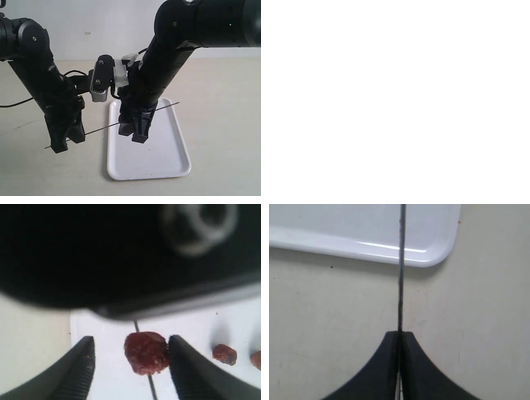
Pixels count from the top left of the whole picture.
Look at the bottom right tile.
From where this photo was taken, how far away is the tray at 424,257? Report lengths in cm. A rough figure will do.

20 cm

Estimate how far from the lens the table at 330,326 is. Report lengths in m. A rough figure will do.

0.21 m

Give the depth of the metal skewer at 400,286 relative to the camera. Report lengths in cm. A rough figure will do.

21 cm

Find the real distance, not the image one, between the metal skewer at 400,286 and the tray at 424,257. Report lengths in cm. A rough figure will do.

4 cm

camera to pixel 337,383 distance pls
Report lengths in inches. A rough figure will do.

9 in

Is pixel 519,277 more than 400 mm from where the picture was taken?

no

